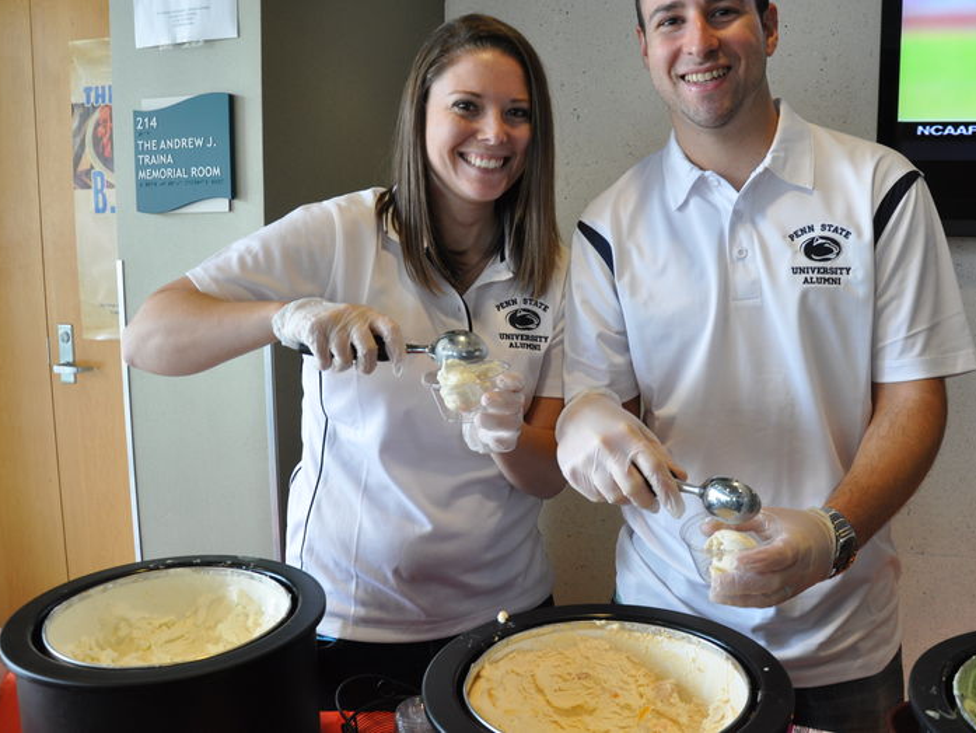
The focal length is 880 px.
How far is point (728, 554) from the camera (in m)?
1.072
